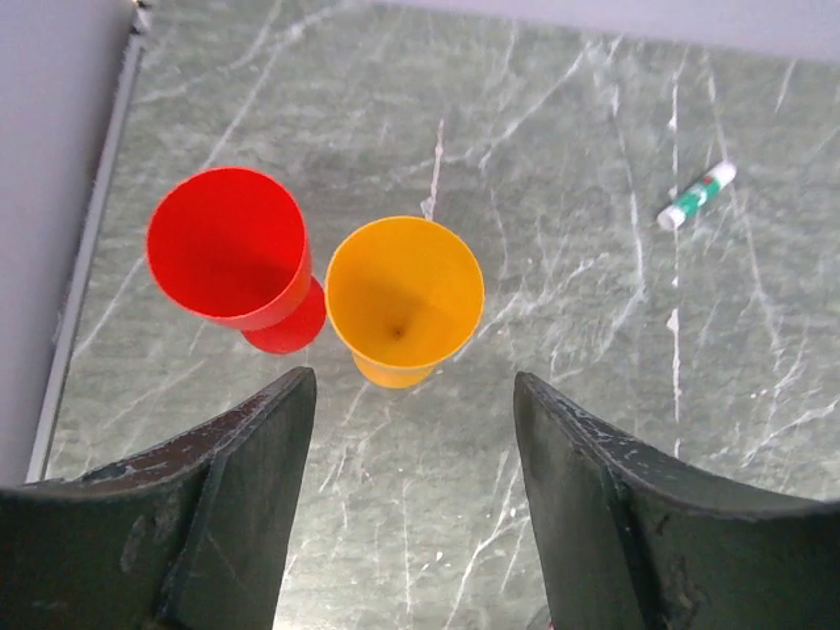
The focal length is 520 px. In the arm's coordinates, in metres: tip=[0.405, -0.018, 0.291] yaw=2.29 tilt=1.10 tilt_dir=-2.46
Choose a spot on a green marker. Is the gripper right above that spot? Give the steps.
Green marker: pixel (718, 177)
Where the gripper would land: (400, 419)
Gap right in the picture: about 0.281 m
Gap up in the picture: about 0.215 m
Picture right, in the arm's axes = (cos(yaw), sin(yaw)) = (cos(2.29), sin(2.29)) = (-0.659, 0.752)
Picture up, in the arm's axes = (-sin(yaw), cos(yaw)) = (-0.752, -0.659)
Move = gap right * picture right + gap up * picture up = 0.281 * (-0.659, 0.752) + 0.215 * (-0.752, -0.659) = (-0.347, 0.070) m
New position = tip + move = (0.405, -0.018) + (-0.347, 0.070) = (0.058, 0.052) m
Distance to move = sqrt((-0.347)^2 + 0.070^2) = 0.354 m
Lined up (within 0.02 m)? 0.354 >= 0.02, so no
